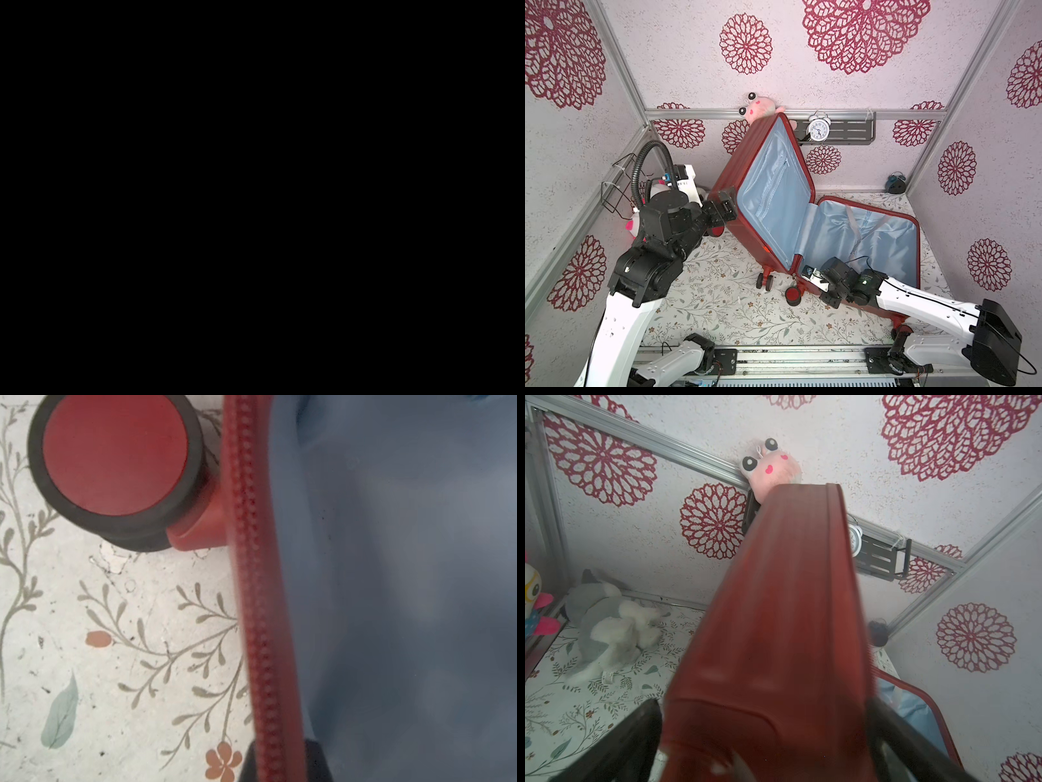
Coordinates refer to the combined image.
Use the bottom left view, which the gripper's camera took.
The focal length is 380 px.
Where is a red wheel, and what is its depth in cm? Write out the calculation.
Location: (116, 447)
Edge pixels: (38, 407), (200, 494)
Size in pixels = √((200 - 38)² + (494 - 407)²) = 184 px
Physical size ≈ 5.6 cm
Depth = focal length × physical size / size in pixels = 380 × 5.6 / 184 = 11.6 cm
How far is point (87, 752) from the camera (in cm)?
16.9
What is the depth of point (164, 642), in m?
0.176
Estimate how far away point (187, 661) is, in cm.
17.8
